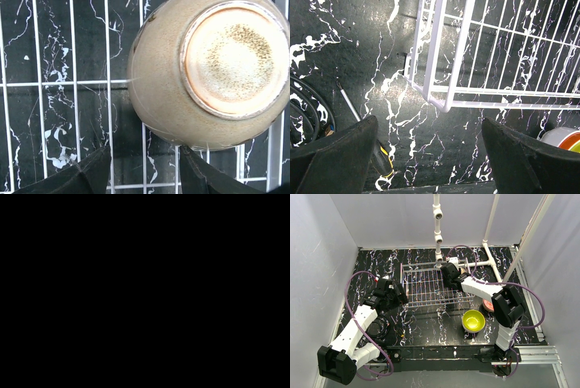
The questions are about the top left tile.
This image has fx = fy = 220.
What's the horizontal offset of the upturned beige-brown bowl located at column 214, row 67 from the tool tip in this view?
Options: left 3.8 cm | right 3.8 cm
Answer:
right 3.8 cm
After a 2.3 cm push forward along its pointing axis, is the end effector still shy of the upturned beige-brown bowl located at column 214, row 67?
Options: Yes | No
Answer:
No
